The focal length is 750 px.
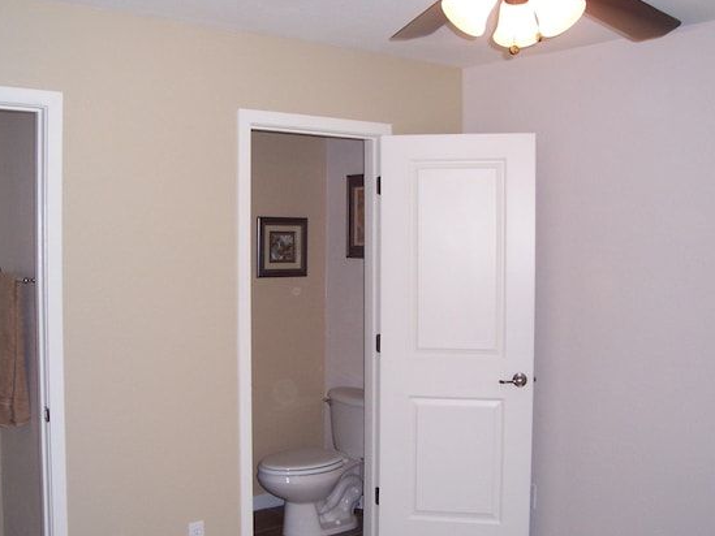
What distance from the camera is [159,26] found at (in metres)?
2.84

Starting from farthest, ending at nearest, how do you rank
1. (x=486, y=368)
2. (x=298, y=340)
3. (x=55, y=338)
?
(x=298, y=340) > (x=486, y=368) > (x=55, y=338)

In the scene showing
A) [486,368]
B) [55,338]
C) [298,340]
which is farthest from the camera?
[298,340]

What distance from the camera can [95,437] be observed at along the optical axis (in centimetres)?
274

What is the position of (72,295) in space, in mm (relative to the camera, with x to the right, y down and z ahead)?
(-1029, 101, 2679)

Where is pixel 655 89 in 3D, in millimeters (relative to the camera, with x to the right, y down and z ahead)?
(1206, -725, 3055)

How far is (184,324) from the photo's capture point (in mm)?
2937

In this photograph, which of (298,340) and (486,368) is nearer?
(486,368)

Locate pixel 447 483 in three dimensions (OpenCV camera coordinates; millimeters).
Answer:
(406, 976, 3400)

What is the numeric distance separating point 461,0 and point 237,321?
1.75 meters

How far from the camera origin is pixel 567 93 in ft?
11.0

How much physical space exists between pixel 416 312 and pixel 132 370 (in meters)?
1.27

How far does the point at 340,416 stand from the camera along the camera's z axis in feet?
13.8

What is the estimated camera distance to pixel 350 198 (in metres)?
4.35

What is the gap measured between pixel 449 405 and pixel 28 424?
6.04 ft

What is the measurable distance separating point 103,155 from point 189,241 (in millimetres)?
460

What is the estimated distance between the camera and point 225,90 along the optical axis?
9.89 ft

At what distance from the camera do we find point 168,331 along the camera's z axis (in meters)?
2.90

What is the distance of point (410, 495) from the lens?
343 centimetres

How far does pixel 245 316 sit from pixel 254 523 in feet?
5.11

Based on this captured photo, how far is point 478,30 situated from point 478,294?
170cm

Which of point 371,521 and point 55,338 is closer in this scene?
point 55,338

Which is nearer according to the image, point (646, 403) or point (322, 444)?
point (646, 403)
